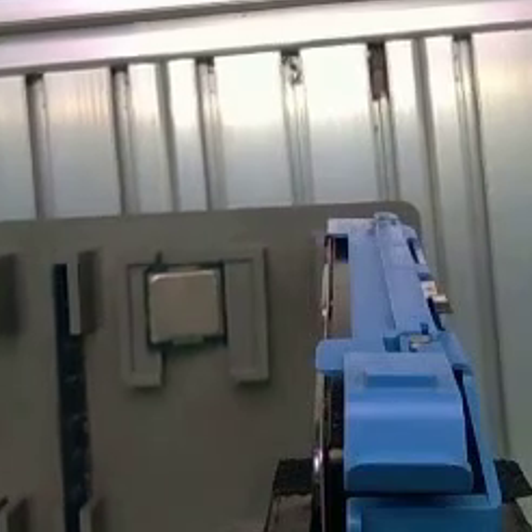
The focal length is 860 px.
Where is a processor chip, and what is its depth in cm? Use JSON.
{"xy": [193, 301], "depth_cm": 37.9}
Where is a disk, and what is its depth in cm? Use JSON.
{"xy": [396, 399], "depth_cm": 12.3}
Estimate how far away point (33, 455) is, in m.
0.385
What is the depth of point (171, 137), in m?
0.401
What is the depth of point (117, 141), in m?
0.403
